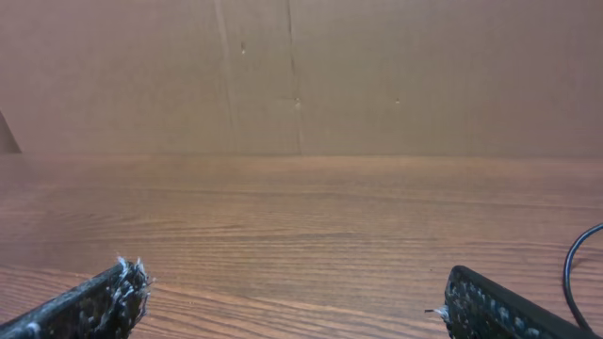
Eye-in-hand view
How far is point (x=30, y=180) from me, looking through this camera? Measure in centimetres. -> 67.6 cm.
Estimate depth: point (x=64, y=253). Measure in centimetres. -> 42.3 cm.
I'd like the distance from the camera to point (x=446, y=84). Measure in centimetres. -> 54.2 cm.
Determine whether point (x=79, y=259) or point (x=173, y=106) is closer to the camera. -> Point (x=79, y=259).
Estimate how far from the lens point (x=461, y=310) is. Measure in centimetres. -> 8.7 cm.
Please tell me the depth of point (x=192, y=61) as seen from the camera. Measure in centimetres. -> 63.1 cm.
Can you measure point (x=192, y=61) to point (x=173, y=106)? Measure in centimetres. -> 11.7 cm.
